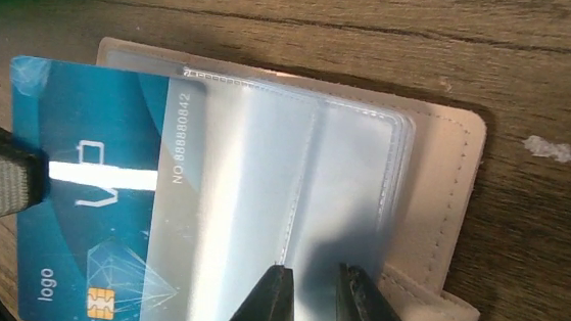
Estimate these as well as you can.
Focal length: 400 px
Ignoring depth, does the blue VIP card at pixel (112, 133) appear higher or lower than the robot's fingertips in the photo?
higher
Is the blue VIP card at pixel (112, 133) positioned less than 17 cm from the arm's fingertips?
yes
